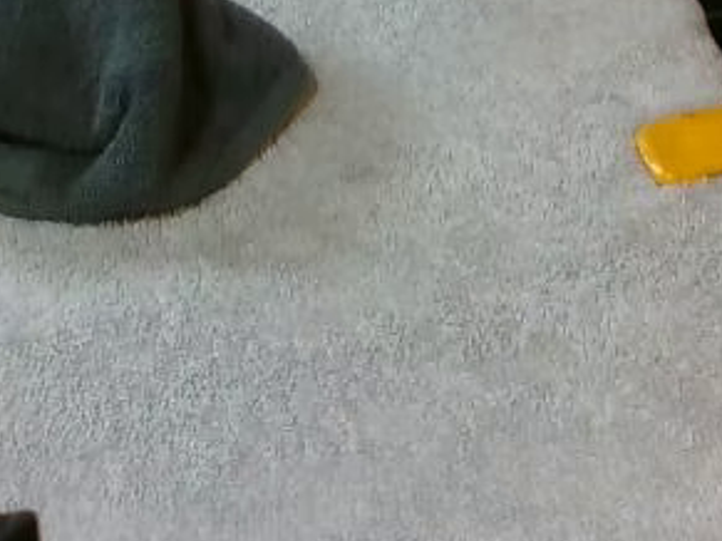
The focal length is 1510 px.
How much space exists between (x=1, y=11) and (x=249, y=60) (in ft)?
0.254

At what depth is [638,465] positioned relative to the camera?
38.0 centimetres

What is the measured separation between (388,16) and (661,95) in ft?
0.324

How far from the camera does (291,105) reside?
0.485 metres

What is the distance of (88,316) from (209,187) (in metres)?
0.058

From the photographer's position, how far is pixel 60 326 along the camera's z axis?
43.3 centimetres

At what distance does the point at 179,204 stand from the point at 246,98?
0.042 meters

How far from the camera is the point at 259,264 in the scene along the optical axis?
0.442m

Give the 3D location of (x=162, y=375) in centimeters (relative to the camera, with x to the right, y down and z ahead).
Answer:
(-5.5, 2.9, 41.6)

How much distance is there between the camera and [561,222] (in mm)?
440

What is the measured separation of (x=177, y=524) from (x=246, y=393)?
1.75 inches

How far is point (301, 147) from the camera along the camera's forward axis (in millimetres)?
474

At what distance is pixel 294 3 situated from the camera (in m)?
0.521

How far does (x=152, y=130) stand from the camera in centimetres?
45.0

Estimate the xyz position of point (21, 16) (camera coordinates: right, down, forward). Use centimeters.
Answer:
(-10.4, -7.8, 46.1)

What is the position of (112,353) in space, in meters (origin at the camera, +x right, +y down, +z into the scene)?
(-0.069, 0.023, 0.423)

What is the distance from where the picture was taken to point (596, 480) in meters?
0.377

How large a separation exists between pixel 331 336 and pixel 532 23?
0.472 ft
